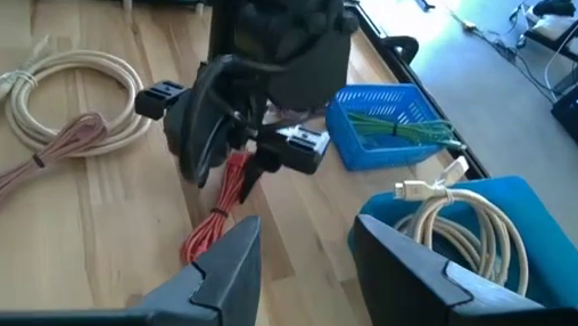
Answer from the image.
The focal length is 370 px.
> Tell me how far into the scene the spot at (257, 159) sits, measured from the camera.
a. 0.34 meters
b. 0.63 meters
a
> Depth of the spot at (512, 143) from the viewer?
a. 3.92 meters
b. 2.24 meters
b
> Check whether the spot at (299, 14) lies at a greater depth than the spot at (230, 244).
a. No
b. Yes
b
